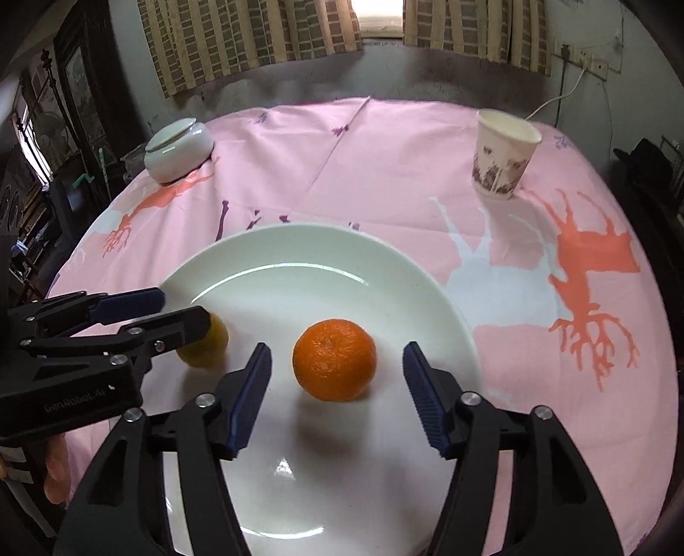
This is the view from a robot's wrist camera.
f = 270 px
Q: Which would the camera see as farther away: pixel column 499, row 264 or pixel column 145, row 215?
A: pixel column 145, row 215
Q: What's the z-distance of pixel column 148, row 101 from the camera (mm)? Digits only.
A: 916
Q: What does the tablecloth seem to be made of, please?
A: The tablecloth seems to be made of fabric.
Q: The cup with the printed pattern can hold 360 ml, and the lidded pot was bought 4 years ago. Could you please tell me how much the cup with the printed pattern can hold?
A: The cup can hold 360 ml.
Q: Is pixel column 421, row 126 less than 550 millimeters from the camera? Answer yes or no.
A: yes
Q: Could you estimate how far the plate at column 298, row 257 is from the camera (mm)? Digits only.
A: 201
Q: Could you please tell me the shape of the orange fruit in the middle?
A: Round, like a ball.
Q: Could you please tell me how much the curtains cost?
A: Sorry, the photo can't show that.
